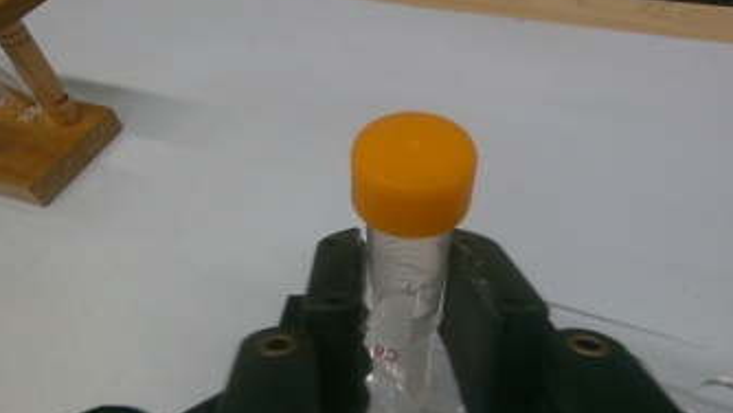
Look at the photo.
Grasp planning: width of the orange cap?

Looks like 1.6 centimetres.

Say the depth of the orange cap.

6.5 centimetres, roughly.

